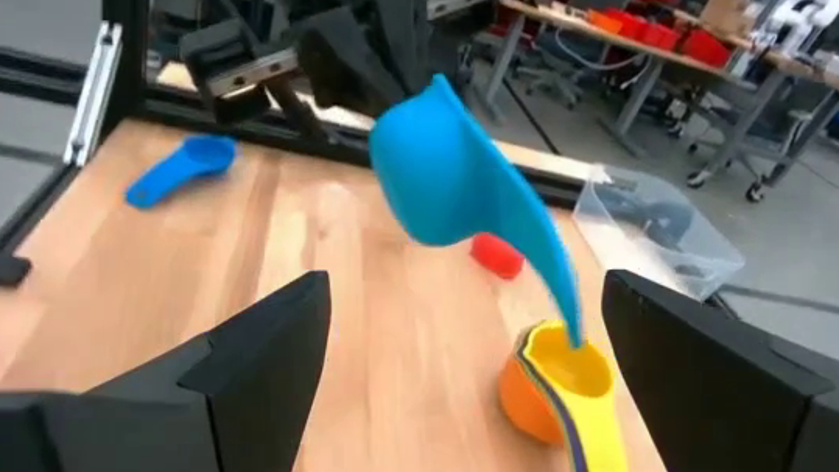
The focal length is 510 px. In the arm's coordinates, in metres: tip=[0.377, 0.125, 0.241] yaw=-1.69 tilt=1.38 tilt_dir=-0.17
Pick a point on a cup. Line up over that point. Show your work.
Cup: at (453, 178)
Going straight down, the gripper lands: below the picture
Error right in the picture ≈ 0.006 m
Error up in the picture ≈ 0.076 m
Picture right, in the arm's axes = (cos(yaw), sin(yaw)) = (cos(-1.69), sin(-1.69)) = (-0.119, -0.993)
Picture up, in the arm's axes = (-sin(yaw), cos(yaw)) = (0.993, -0.119)
Move = error right * picture right + error up * picture up = 0.006 * (-0.119, -0.993) + 0.076 * (0.993, -0.119) = (0.075, -0.015) m
Target = tip + move = (0.377, 0.125) + (0.075, -0.015) = (0.452, 0.110) m
Distance to move = sqrt(0.075^2 + (-0.015)^2) = 0.076 m
Lined up before the move (within 0.02 m)? 0.076 >= 0.02, so no
